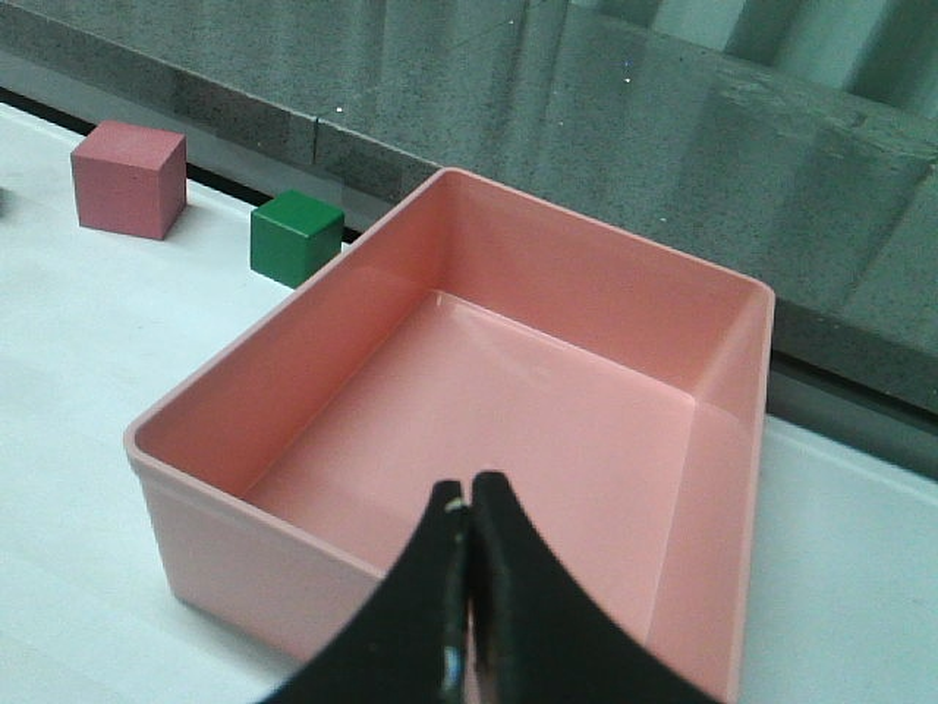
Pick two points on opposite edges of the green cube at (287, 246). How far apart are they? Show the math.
True size: about 6.6 cm
Edge pixels: (274, 279), (309, 197)
Apparent size = sqrt((309 - 274)^2 + (279 - 197)^2) = 89 px
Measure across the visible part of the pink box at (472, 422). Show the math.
True size: about 25.9 cm
Edge pixels: (170, 394), (758, 450)
Apparent size = sqrt((758 - 170)^2 + (450 - 394)^2) = 591 px
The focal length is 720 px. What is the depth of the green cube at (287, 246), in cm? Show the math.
Depth = focal length * true size / apparent size = 720 * 6.6 / 89 = 53.4 cm
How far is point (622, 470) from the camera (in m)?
0.443
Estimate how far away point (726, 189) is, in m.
0.592
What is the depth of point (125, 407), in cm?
41.0
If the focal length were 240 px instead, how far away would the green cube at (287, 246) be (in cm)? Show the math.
Depth = focal length * true size / apparent size = 240 * 6.6 / 89 = 17.8 cm
